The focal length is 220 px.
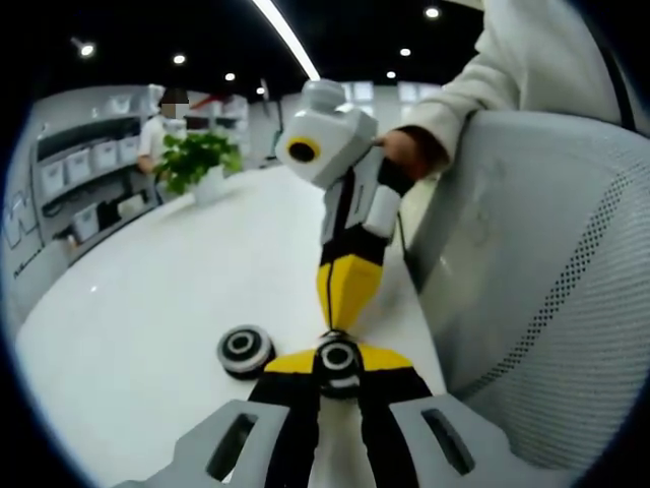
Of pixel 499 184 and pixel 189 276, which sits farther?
pixel 189 276

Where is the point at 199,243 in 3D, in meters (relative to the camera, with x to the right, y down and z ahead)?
(-0.253, -0.010, 0.354)

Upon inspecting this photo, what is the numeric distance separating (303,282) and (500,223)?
0.198 metres

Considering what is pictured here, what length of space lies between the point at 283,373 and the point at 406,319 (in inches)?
4.72

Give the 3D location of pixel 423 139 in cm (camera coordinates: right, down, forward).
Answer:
(9.3, -11.3, 19.0)

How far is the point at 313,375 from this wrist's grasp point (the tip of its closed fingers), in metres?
0.040

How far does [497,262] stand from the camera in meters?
0.134

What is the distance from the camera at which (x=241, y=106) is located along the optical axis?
11.674 feet

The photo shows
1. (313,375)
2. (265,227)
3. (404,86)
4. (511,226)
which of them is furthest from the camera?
(404,86)

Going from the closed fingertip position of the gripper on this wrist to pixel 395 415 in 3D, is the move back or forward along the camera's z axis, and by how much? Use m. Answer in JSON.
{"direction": "back", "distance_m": 0.065}

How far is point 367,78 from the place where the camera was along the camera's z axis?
396.0 cm

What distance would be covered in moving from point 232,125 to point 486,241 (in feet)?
15.077

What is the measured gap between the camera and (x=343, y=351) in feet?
0.404

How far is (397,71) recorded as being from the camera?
3.705 metres

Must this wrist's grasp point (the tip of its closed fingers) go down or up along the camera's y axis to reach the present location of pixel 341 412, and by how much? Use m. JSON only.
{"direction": "down", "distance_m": 0.039}

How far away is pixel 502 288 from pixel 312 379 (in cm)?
14.5

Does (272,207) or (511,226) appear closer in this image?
(511,226)

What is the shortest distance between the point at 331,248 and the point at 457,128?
7.45 inches

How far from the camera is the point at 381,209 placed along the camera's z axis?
0.136 m

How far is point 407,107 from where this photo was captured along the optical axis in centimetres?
413.6

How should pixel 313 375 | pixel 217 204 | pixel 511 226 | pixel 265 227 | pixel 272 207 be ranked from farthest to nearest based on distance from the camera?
pixel 217 204 > pixel 272 207 > pixel 265 227 > pixel 511 226 > pixel 313 375

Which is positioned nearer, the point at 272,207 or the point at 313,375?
the point at 313,375

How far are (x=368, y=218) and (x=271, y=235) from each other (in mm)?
246

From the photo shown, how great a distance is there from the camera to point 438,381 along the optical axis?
110 millimetres

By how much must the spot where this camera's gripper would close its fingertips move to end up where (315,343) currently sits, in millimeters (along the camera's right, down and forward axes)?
(-17, 13, 38)

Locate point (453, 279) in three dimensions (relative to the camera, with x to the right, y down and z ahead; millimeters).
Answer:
(113, 28, 180)

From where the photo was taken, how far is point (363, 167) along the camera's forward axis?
0.519ft
